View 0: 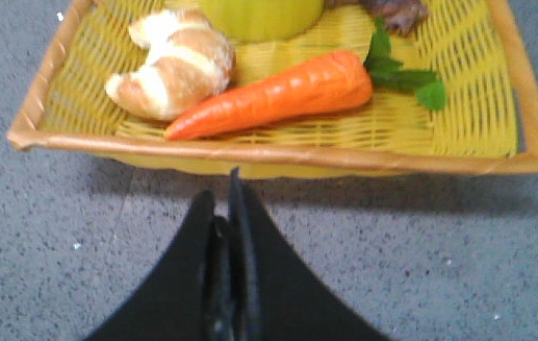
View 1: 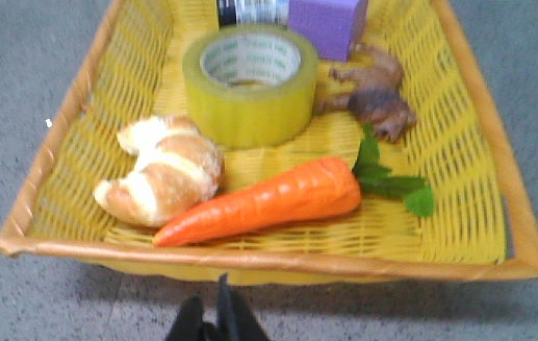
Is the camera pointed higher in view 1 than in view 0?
Yes
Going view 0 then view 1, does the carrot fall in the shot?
Yes
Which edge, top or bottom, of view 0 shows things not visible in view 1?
Bottom
